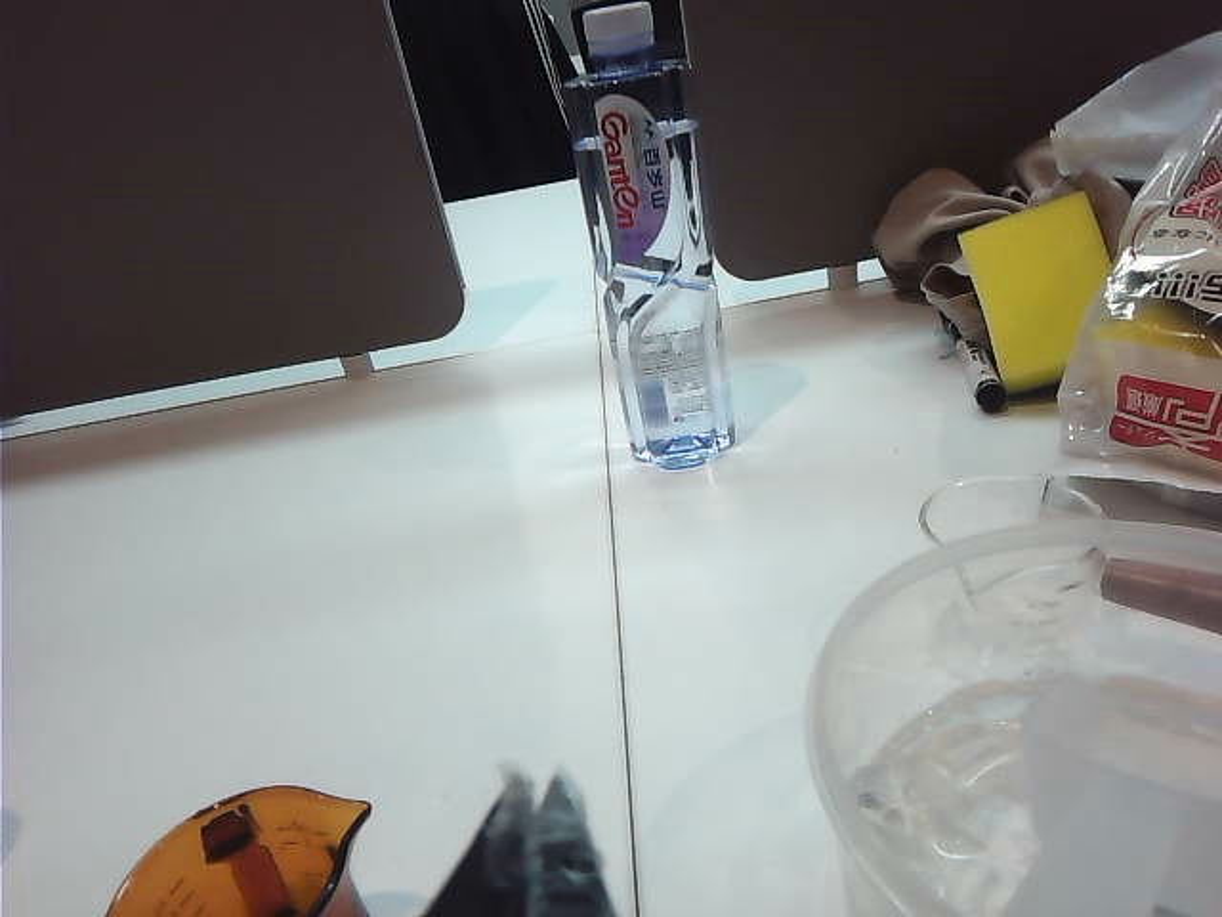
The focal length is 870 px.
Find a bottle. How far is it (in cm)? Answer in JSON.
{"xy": [634, 125], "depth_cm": 39.8}
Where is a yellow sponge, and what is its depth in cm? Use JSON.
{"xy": [1037, 262], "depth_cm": 48.1}
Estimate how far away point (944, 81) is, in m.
0.60
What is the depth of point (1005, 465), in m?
0.43
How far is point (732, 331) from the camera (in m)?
0.66
